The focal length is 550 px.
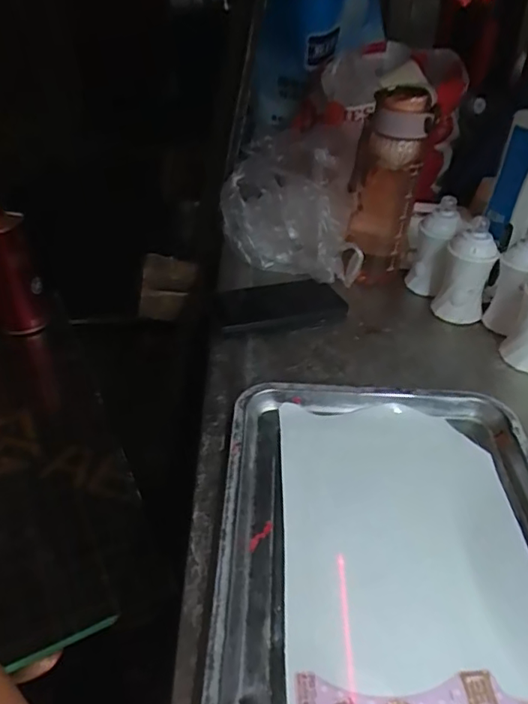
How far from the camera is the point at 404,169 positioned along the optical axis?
0.627 meters

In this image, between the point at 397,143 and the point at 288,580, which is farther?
the point at 397,143

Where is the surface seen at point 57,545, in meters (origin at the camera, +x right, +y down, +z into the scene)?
(-0.206, 0.192, 0.547)

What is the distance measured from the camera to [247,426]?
49.1 cm

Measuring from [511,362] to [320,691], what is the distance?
0.396m

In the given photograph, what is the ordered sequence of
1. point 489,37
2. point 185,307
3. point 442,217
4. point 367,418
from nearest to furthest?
point 367,418 < point 442,217 < point 185,307 < point 489,37

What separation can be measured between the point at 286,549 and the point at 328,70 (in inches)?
29.84

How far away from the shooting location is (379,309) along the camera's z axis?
26.38 inches

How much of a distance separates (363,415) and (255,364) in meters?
0.131

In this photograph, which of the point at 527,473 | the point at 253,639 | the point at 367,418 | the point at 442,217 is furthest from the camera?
the point at 442,217

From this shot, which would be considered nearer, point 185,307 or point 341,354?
point 341,354

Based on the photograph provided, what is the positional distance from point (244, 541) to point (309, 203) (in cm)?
43.9

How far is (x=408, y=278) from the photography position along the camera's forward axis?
2.343 ft

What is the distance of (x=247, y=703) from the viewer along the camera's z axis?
0.324 metres

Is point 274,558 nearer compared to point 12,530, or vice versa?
point 274,558

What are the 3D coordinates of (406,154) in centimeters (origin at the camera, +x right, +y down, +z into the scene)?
(16.3, -22.5, 62.6)

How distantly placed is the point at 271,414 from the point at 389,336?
19.3 cm

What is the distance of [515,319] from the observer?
591mm

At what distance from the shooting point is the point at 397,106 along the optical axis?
59.9 centimetres

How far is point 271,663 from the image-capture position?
34.4 centimetres

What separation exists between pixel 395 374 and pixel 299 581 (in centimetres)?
25.3

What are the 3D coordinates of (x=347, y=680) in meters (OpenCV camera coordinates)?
(0.052, 0.203, 0.339)

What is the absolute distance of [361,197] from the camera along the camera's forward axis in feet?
2.247
